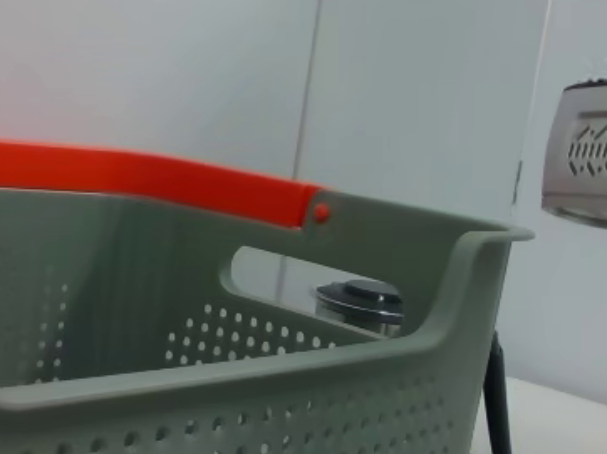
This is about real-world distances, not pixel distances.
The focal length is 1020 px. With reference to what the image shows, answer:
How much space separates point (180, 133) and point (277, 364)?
34.5cm

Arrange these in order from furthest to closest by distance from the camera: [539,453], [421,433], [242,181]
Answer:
[539,453] → [242,181] → [421,433]

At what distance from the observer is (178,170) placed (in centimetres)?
54.7

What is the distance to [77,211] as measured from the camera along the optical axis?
1.744 feet

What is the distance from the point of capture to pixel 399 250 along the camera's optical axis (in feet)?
1.499

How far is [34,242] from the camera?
1.686 feet

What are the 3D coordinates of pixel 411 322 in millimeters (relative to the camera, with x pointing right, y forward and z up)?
(47, 448, -42)

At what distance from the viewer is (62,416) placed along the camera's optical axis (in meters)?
0.234

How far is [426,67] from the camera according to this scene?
811mm

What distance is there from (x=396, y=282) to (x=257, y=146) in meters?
0.235

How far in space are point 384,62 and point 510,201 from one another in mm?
282

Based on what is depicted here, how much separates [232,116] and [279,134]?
5.1 cm

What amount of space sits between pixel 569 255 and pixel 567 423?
177 mm

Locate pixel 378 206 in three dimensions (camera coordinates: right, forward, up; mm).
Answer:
(34, 471, 9)

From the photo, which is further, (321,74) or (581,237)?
(581,237)

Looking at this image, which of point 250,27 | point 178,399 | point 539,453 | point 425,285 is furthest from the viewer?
point 539,453

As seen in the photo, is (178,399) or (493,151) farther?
(493,151)

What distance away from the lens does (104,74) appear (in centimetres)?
55.5

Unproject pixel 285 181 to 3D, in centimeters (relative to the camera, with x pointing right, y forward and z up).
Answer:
(-0.9, 51.3, 2.3)

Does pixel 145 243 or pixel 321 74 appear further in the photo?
pixel 321 74

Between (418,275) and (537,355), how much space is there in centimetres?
58.4

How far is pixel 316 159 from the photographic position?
71.9 centimetres

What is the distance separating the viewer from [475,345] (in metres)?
0.387
